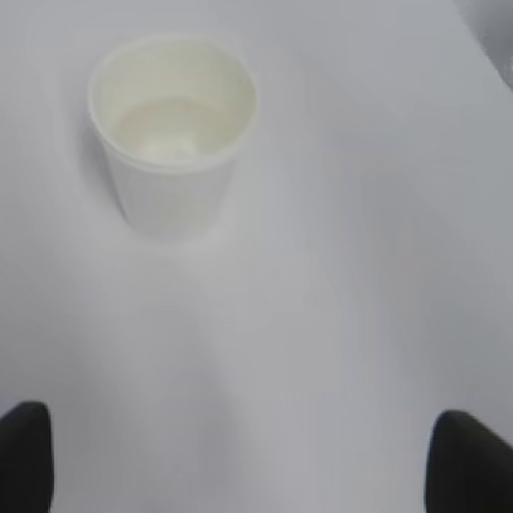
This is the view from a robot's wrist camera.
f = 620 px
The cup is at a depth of 0.296 meters.
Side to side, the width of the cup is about 0.070 meters.
